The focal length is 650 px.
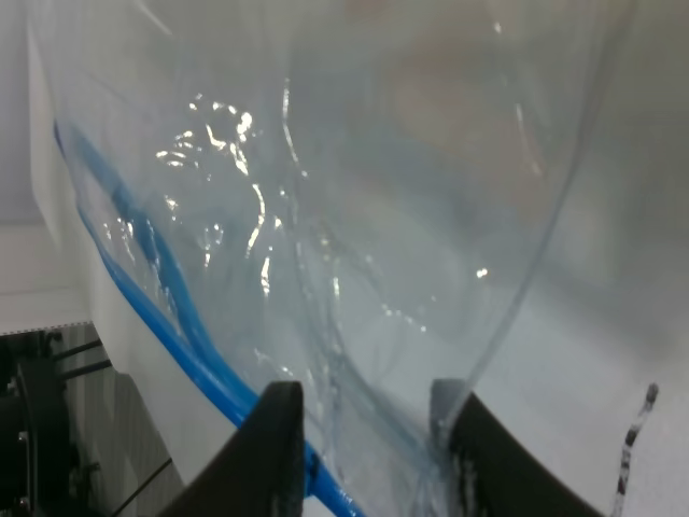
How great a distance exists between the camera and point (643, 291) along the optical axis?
0.448 feet

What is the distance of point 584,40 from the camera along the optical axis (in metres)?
0.15

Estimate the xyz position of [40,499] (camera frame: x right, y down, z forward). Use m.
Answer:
(-0.273, 0.214, 0.592)

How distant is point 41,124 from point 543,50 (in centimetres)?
72.4

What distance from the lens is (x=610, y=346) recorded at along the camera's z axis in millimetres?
144

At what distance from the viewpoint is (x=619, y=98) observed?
0.453 ft

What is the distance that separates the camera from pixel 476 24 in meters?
0.17

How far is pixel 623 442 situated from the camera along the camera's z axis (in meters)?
0.14

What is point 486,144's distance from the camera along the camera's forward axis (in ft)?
0.58

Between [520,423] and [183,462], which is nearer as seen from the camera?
[520,423]

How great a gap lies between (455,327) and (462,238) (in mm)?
27

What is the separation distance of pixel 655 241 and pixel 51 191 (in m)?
0.71

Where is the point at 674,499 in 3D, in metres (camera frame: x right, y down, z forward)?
(0.068, 0.049, 0.134)

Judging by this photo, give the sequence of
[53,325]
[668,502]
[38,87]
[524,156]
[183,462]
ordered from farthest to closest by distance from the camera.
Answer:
[53,325] > [38,87] > [183,462] > [524,156] > [668,502]

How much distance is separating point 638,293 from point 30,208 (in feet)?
2.99

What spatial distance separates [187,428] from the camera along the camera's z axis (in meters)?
0.40

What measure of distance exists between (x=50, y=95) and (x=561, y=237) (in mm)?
670

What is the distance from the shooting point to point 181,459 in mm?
409

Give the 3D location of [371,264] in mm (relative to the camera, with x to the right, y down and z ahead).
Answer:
(11, 1, 229)

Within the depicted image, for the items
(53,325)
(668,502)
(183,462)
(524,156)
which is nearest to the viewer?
(668,502)

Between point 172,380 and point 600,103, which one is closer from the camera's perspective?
point 600,103

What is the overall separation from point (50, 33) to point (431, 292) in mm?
622

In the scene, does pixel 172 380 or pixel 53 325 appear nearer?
pixel 172 380
